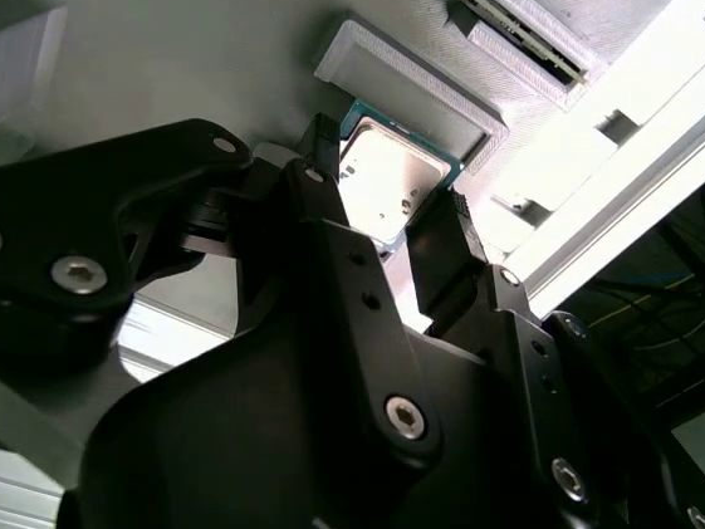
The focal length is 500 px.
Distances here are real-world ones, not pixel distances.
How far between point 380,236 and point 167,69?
0.082m

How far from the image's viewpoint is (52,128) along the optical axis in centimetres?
15.8

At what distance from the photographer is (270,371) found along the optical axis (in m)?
0.073

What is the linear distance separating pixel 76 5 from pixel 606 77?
159 millimetres

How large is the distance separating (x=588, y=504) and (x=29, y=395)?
7.8 cm

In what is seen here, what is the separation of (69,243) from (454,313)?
3.67 inches

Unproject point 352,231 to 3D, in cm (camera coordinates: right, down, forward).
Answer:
(0.0, -0.6, 9.9)

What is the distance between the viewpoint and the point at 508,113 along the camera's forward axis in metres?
0.157

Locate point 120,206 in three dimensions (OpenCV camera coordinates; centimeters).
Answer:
(-3.7, -0.9, 7.9)

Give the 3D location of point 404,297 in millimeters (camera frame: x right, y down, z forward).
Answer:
(22, 14, 209)

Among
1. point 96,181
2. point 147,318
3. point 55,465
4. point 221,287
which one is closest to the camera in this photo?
point 55,465

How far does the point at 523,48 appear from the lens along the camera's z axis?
0.404 ft

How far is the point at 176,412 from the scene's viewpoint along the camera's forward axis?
61 millimetres

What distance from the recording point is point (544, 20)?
0.118 m

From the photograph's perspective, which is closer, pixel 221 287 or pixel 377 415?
pixel 377 415

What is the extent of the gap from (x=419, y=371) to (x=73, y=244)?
0.175ft

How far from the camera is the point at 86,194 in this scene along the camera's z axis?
77mm

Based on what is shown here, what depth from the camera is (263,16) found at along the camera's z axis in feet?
0.457

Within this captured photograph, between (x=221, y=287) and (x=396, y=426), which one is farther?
(x=221, y=287)

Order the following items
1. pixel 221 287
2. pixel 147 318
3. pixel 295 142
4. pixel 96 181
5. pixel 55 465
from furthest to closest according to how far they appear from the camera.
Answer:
pixel 147 318 > pixel 221 287 > pixel 295 142 > pixel 96 181 > pixel 55 465

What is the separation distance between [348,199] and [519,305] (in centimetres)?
6.2

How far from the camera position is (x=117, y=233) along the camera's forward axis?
2.92 inches

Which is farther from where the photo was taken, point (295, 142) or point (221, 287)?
point (221, 287)
